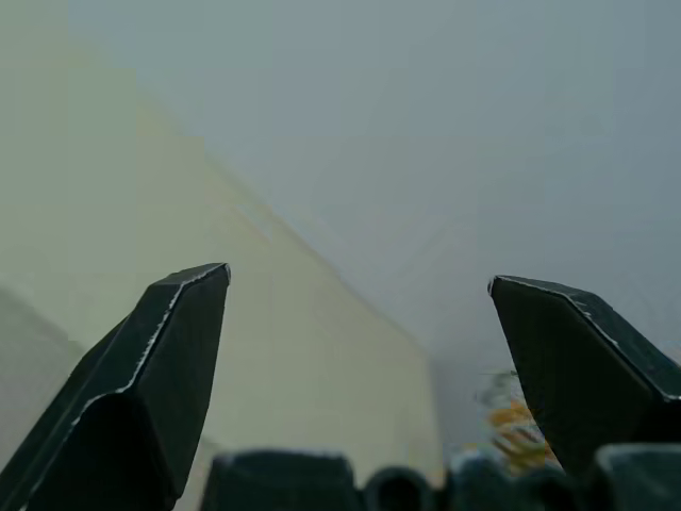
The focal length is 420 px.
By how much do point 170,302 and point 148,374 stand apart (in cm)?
1.5

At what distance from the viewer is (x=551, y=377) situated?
77 millimetres

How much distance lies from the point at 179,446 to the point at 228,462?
2.1cm

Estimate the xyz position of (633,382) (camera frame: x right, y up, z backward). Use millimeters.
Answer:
(43, -18, -59)

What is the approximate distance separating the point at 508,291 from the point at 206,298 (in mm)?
67

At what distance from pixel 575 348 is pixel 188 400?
6.7 centimetres

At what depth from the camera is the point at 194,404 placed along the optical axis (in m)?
0.075

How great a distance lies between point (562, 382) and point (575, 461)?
0.043 ft

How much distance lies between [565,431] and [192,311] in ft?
0.229

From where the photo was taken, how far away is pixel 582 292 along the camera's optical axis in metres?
0.078

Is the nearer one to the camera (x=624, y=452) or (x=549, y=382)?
(x=624, y=452)

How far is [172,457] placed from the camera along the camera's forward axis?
0.215 ft

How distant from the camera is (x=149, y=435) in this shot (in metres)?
0.060

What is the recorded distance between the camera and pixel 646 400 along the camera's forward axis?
5.8cm

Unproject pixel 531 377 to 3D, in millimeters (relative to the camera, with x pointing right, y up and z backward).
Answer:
(40, -25, -84)

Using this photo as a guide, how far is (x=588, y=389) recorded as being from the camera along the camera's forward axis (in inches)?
2.65

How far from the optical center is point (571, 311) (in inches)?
2.82

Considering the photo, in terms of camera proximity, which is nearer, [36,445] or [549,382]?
[36,445]

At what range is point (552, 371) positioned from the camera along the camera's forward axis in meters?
0.077

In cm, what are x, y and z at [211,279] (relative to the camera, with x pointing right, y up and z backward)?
(-2.6, -0.5, -8.9)
